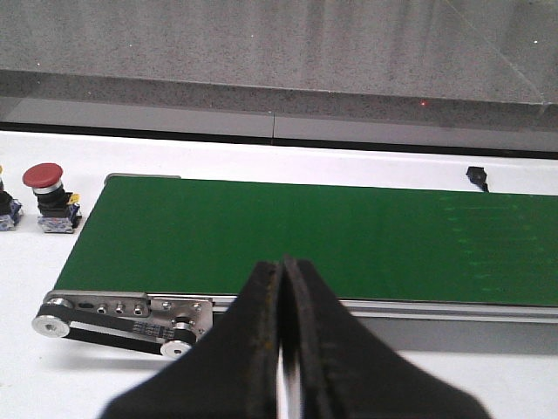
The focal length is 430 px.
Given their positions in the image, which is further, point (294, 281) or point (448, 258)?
point (448, 258)

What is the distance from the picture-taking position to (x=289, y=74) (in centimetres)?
62.3

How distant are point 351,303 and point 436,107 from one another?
36.3cm

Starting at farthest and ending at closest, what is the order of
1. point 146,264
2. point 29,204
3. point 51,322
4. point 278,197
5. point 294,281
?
1. point 29,204
2. point 278,197
3. point 146,264
4. point 51,322
5. point 294,281

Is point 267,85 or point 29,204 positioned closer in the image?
point 29,204

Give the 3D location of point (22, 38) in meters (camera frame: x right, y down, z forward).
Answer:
(-0.397, -0.233, 0.663)

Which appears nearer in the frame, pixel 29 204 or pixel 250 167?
pixel 29 204

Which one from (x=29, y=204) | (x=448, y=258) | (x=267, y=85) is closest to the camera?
(x=448, y=258)

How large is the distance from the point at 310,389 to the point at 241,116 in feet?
1.903

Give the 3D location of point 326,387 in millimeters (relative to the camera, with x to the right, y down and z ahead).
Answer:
(7, 29, 63)

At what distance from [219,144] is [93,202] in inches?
7.80

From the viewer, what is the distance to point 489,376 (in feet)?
1.258

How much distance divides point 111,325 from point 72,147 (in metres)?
0.366

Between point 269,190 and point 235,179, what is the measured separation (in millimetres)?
134

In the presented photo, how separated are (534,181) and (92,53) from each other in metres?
0.664

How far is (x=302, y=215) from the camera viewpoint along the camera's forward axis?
0.430 m

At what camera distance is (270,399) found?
60 millimetres

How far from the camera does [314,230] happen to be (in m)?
0.414

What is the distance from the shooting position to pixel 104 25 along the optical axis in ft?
2.389

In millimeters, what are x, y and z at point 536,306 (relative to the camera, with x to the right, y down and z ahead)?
(214, 97, 360)

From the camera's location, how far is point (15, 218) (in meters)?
0.481

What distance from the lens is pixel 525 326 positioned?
1.395 feet

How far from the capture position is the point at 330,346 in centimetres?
7.2
